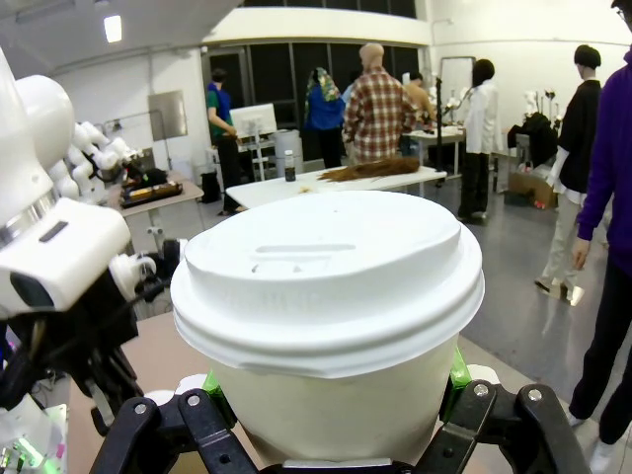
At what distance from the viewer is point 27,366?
14.2 cm

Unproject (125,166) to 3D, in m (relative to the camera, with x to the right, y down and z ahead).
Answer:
(-1.187, -0.487, 2.007)

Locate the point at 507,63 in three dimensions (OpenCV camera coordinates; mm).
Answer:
(3120, -2946, 4784)

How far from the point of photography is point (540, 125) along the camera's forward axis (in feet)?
11.691

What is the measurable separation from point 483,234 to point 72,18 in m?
4.693

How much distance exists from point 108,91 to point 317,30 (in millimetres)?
3917

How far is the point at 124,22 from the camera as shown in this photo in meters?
3.197

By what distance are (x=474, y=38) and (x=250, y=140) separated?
14.177 ft

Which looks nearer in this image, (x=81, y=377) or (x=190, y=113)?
(x=81, y=377)

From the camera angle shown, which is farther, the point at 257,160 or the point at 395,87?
the point at 257,160

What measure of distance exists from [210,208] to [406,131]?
2985 millimetres

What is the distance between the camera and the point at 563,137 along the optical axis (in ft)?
5.902

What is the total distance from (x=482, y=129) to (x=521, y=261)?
4.333 ft

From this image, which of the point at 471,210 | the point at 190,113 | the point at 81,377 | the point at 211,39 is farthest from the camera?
the point at 190,113

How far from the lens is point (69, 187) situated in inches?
65.58

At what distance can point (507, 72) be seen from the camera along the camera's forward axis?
485.1 cm

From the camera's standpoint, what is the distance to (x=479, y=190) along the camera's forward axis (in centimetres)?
354.8

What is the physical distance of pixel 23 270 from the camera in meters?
0.135

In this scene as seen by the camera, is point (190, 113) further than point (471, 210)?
Yes

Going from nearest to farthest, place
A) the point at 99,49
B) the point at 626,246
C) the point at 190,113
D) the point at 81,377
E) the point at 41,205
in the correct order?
the point at 41,205, the point at 81,377, the point at 626,246, the point at 99,49, the point at 190,113

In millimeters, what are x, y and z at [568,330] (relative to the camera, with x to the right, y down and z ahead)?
(1656, 565, 1910)

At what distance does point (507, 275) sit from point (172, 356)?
269.0 cm

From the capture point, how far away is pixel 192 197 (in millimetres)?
1932
